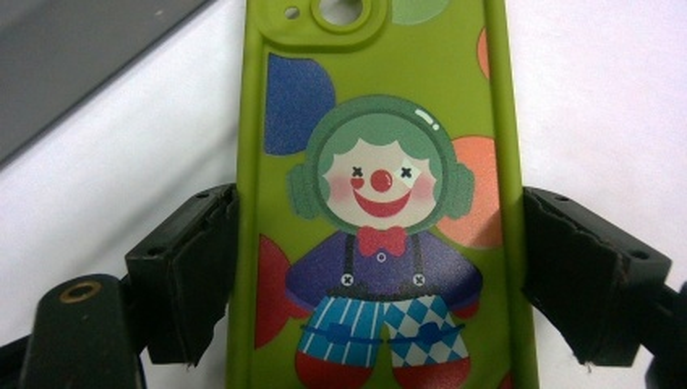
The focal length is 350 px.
[request] Need to know how much deeper the surface at (18, 59) is than the surface at (379, 183). Give it in mm. Leave out the unit.
[reply] 24
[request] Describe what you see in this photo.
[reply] A green phone case with a cartoon clown on it sits between two black gripper fingers. The clown wears a purple top, a red bow tie and blue and white patterned trousers, with colored round shapes around it. Behind the case is a pale surface, with a dark gray object in the upper left corner.
[request] If I'm looking through this camera, how far away is the surface at (430, 86) in mm? Leave out the unit.
[reply] 89
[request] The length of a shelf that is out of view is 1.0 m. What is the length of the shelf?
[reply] The shelf is 1.0 m long.
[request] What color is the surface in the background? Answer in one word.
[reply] White
[request] Compute the depth of the lime-green phone located at (381, 146) in camera coordinates. Give it in mm. Leave out the unit.
[reply] 86
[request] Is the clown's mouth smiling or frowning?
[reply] It is smiling.
[request] From where this photo was taken, how far away is the surface at (647, 226) in mm? Leave out the unit.
[reply] 103
